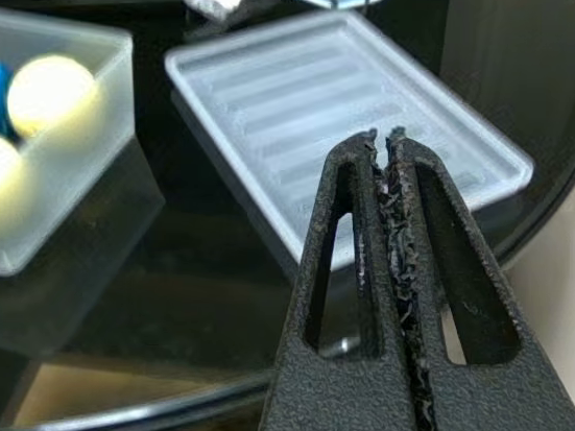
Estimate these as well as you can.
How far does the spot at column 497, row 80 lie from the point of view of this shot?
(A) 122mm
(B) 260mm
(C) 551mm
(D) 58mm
(C) 551mm
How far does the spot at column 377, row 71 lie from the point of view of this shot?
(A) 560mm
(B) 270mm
(A) 560mm
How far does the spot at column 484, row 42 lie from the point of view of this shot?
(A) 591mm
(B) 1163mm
(A) 591mm
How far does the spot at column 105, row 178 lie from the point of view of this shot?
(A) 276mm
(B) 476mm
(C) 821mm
(B) 476mm
